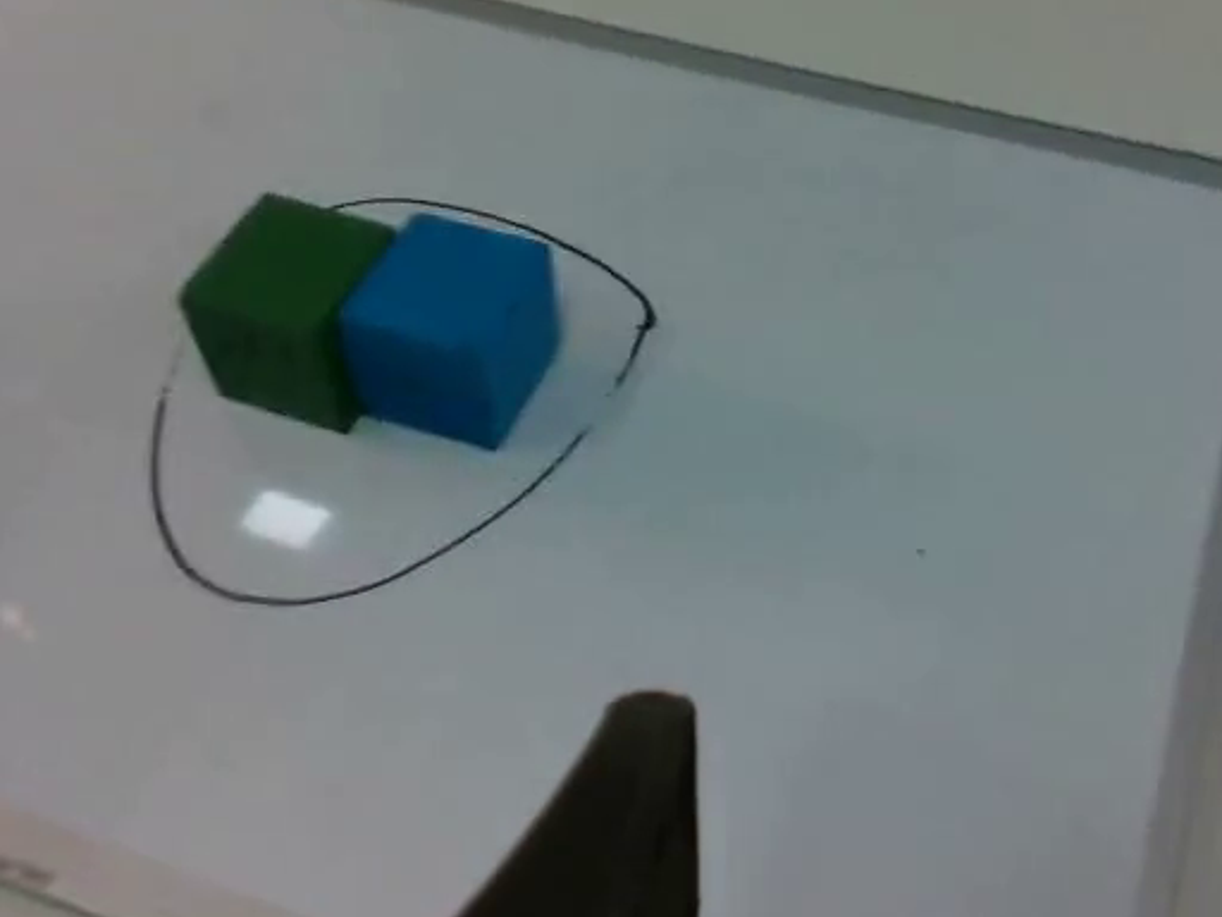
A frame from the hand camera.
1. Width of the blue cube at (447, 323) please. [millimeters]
I'd estimate 71mm.
